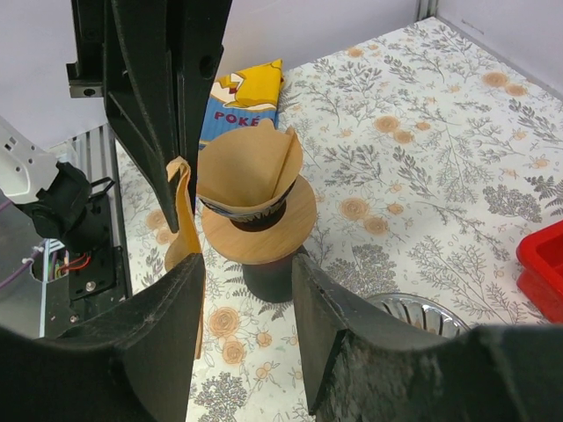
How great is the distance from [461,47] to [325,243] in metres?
0.491

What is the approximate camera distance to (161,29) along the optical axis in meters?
0.151

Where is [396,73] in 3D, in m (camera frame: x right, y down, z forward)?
(0.209, -0.253, 0.720)

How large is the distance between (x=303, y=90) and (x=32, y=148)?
47.5 centimetres

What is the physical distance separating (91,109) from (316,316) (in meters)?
0.797

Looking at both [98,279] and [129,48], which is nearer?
[129,48]

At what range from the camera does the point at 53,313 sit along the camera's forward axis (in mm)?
512

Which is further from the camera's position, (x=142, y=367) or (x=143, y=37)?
(x=143, y=37)

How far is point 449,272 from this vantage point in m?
0.472

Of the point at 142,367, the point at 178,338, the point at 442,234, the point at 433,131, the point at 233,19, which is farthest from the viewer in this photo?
the point at 233,19

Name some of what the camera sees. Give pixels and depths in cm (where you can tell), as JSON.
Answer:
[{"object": "empty ribbed glass dripper", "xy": [409, 309]}, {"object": "yellow-and-blue packet", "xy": [246, 92], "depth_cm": 70.7}, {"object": "brown paper coffee filter", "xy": [179, 207], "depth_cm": 17.7}]

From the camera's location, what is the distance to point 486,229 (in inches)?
19.70

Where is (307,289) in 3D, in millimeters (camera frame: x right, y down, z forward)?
(7, 22, 109)

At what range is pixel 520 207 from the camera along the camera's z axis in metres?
0.512

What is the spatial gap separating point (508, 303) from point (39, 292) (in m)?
0.625

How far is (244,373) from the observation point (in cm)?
43.2

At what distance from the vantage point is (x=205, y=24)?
6.24 inches

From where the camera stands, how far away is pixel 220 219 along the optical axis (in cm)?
38.7
